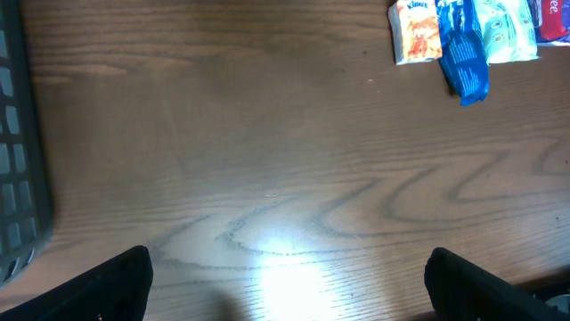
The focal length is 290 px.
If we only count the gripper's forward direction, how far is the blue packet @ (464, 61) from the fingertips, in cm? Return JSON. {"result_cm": 31.7}
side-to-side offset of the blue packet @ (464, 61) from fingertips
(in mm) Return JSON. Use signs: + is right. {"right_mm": 228}
